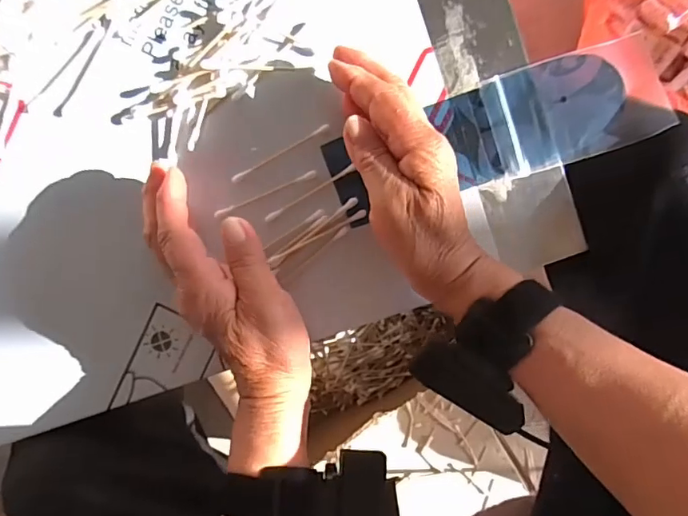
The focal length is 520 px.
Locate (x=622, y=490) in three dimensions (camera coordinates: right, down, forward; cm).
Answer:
(13.2, 11.0, 24.6)

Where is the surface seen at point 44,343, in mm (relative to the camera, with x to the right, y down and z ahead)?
(-206, 58, 355)

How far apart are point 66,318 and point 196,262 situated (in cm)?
13.5

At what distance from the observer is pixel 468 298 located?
0.279m

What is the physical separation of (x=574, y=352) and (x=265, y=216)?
20.4 cm

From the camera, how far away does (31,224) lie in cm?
34.9

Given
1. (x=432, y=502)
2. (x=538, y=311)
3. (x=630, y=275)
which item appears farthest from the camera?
(x=432, y=502)

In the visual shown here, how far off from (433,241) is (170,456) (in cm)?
26.1

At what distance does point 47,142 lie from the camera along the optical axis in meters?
0.347

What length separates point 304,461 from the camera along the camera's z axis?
0.291 metres

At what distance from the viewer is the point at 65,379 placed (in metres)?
0.355

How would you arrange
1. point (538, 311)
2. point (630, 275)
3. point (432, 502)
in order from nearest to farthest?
point (538, 311) → point (630, 275) → point (432, 502)

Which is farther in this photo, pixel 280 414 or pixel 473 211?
pixel 473 211

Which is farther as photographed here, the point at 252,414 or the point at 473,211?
the point at 473,211

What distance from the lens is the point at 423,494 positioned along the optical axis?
0.806 m

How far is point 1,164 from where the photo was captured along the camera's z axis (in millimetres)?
351

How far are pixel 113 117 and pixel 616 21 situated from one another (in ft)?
2.247

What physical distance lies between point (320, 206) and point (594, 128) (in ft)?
0.610

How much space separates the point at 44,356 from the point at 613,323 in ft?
1.240

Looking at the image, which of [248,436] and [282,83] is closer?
[248,436]

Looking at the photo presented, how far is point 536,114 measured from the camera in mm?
338

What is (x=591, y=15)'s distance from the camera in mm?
683

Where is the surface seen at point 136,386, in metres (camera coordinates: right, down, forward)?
(-0.144, 0.089, 0.358)
